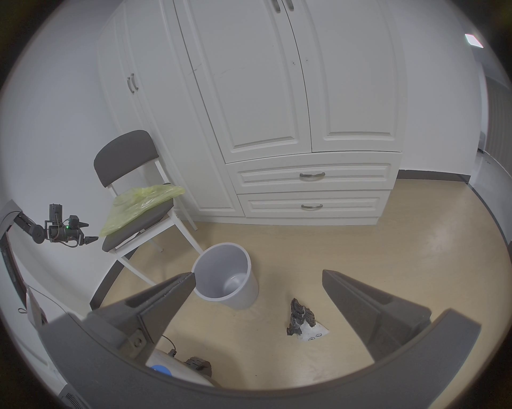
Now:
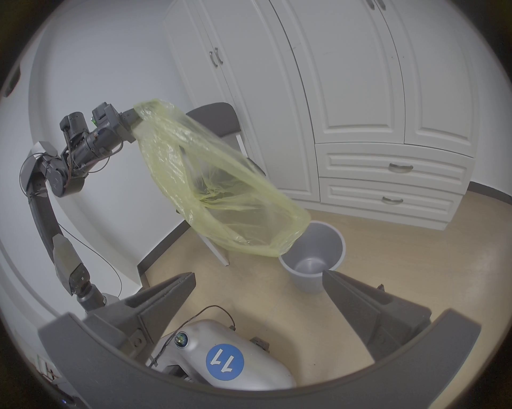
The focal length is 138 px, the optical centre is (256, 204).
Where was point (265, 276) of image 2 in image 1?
[199, 298]
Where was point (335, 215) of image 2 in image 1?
[262, 227]
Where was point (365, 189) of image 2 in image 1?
[282, 200]
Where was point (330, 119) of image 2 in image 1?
[235, 139]
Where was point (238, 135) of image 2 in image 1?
[156, 161]
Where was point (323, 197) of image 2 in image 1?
[246, 212]
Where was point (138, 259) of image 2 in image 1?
[88, 296]
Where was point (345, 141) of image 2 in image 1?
[252, 158]
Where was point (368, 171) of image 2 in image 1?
[280, 183]
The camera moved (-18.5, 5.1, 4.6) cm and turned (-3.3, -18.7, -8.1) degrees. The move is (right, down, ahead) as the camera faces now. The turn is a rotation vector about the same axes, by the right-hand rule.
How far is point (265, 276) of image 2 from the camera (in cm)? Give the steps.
Match in image 1: (199, 298)
Lens distortion: too large to triangulate
Depth ≈ 63.5 cm
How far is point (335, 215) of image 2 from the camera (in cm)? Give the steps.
Match in image 1: (262, 227)
Lens distortion: too large to triangulate
Depth ≈ 78.5 cm
